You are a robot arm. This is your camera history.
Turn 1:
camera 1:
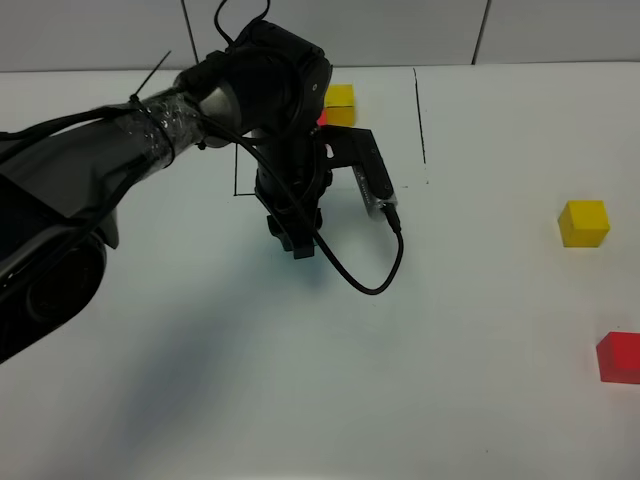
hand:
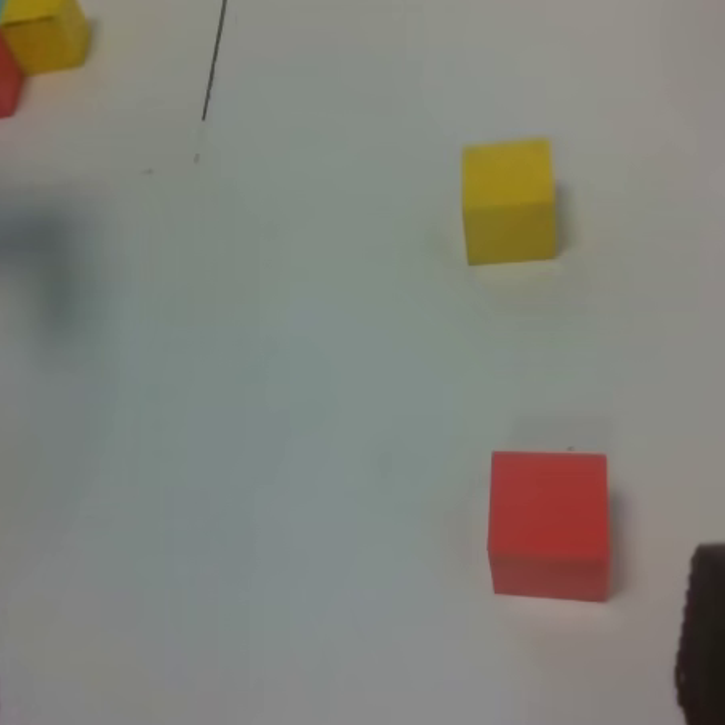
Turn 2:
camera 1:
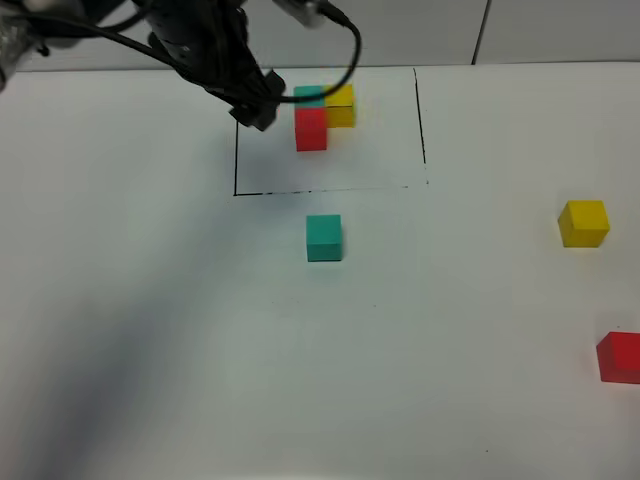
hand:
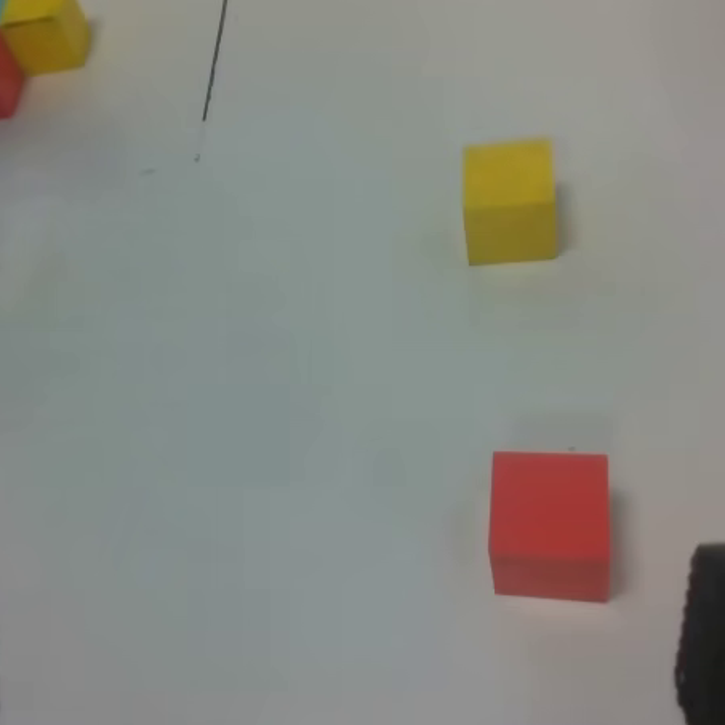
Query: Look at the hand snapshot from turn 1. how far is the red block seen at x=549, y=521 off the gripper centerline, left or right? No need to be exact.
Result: Roughly 3 inches right.
